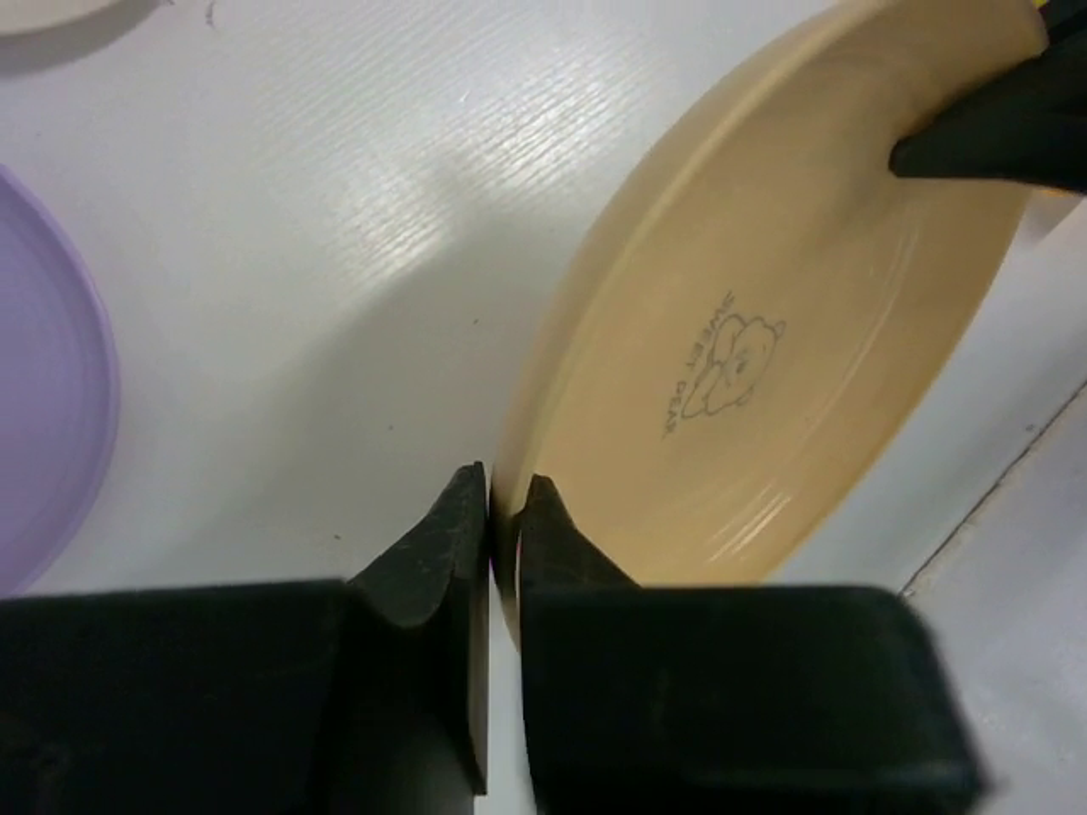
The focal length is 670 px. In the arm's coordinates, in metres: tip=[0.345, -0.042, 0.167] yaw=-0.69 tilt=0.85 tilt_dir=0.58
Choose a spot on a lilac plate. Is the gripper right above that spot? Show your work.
Lilac plate: pixel (58, 357)
Where the gripper would land: (420, 428)
Offset right in the image ≈ -0.133 m
Offset up in the image ≈ 0.033 m
Image right, in the arm's axes = (cos(yaw), sin(yaw)) = (cos(-0.69), sin(-0.69)) = (0.771, -0.637)
Image up, in the arm's axes = (-sin(yaw), cos(yaw)) = (0.637, 0.771)
Move = offset right × image right + offset up × image up = -0.133 × (0.771, -0.637) + 0.033 × (0.637, 0.771) = (-0.082, 0.110) m
New position = tip + move = (0.345, -0.042) + (-0.082, 0.110) = (0.263, 0.068) m
Length of the move = √((-0.082)² + 0.110²) = 0.137 m
Lined up (within 0.02 m)? 0.137 ≥ 0.02, so no
